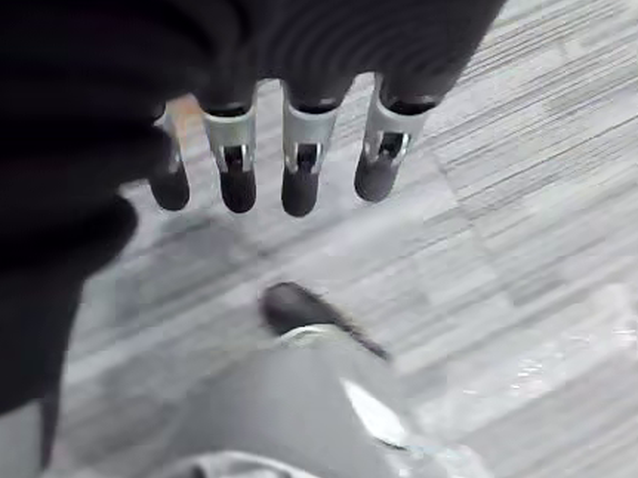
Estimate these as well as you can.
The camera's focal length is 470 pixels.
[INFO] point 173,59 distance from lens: 3 inches
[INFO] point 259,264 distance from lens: 23 inches
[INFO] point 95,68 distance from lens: 2 inches
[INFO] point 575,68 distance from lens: 28 inches
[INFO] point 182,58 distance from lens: 3 inches
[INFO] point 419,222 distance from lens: 25 inches
